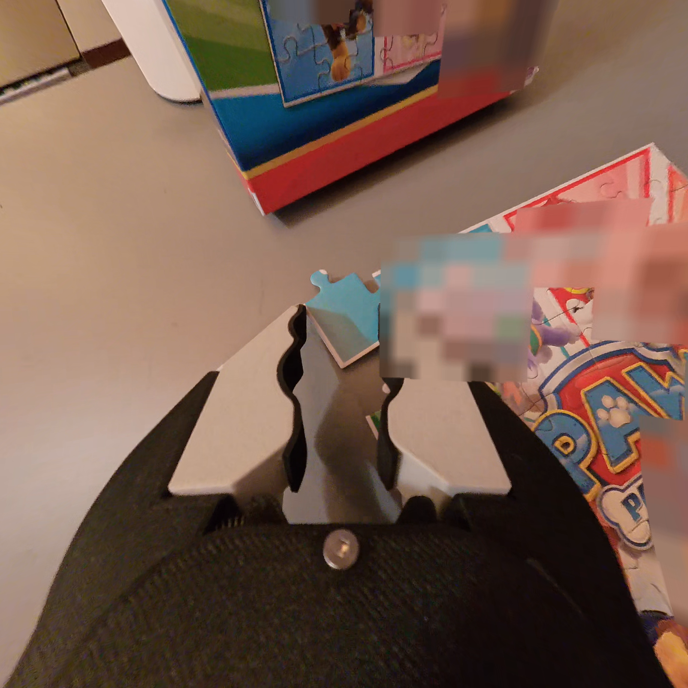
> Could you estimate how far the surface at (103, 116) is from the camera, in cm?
19.9 centimeters
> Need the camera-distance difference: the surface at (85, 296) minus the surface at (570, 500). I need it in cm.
10.8 centimeters
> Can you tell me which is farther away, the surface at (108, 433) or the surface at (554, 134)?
the surface at (554, 134)
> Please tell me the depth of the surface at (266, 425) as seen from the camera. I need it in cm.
7.7 centimeters
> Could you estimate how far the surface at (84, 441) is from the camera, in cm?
15.0 centimeters
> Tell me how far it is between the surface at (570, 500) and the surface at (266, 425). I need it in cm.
6.8 centimeters
